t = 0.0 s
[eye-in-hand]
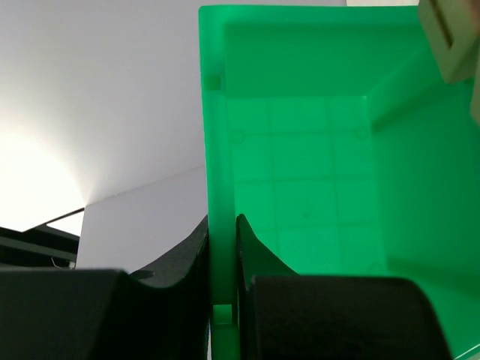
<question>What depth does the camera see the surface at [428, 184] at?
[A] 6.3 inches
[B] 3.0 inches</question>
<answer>[A] 6.3 inches</answer>
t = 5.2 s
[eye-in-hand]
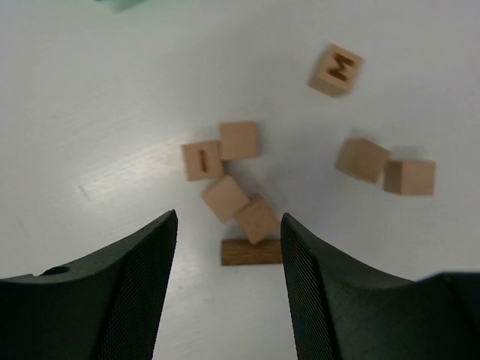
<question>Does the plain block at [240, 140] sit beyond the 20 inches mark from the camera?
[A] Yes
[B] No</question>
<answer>[B] No</answer>
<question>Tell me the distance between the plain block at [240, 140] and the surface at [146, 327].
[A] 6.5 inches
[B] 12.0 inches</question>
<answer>[A] 6.5 inches</answer>
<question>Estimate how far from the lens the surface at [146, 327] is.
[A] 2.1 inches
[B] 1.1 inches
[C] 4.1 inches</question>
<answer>[C] 4.1 inches</answer>
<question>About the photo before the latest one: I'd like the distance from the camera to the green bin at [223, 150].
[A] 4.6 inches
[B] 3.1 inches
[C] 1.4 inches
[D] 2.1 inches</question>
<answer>[A] 4.6 inches</answer>
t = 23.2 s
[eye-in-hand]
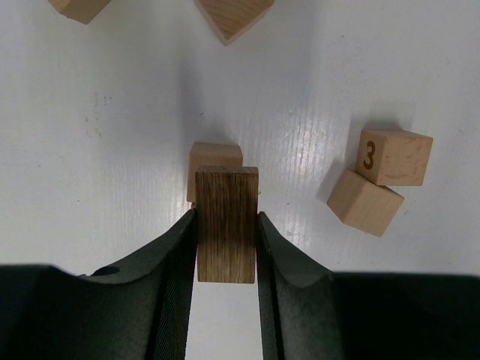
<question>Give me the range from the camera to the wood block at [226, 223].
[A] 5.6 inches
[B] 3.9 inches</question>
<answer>[A] 5.6 inches</answer>
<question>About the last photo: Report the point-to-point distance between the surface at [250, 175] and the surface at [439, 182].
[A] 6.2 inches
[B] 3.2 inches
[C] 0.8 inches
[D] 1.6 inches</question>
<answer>[A] 6.2 inches</answer>
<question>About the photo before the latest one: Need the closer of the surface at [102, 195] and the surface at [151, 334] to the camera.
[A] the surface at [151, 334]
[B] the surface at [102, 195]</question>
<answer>[A] the surface at [151, 334]</answer>
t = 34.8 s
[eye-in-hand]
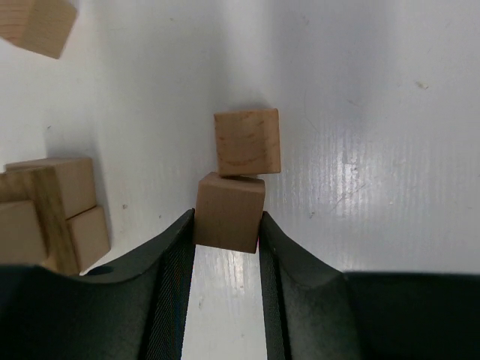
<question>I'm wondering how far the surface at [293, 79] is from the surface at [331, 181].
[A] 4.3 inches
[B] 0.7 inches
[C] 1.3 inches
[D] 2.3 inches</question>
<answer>[D] 2.3 inches</answer>
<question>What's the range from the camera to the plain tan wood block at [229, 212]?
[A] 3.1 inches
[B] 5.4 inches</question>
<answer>[B] 5.4 inches</answer>
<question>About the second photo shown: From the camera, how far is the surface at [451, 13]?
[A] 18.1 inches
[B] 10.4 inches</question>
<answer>[B] 10.4 inches</answer>
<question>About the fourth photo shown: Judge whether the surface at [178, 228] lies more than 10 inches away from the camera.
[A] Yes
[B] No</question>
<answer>[B] No</answer>
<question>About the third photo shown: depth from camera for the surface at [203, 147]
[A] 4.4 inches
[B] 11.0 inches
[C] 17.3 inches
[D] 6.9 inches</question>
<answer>[D] 6.9 inches</answer>
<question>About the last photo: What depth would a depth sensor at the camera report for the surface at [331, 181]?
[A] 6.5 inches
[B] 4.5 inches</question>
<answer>[A] 6.5 inches</answer>
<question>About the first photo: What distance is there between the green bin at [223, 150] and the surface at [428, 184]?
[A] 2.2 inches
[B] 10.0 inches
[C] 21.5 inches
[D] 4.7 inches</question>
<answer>[D] 4.7 inches</answer>
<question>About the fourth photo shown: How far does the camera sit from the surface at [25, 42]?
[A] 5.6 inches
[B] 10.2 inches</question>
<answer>[A] 5.6 inches</answer>
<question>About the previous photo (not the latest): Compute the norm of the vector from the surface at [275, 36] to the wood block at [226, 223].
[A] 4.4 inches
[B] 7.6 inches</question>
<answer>[A] 4.4 inches</answer>
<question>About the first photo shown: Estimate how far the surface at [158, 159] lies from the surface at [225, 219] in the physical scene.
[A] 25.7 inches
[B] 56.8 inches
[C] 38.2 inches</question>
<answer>[A] 25.7 inches</answer>
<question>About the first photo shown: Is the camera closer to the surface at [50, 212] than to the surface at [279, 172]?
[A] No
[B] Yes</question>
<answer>[A] No</answer>
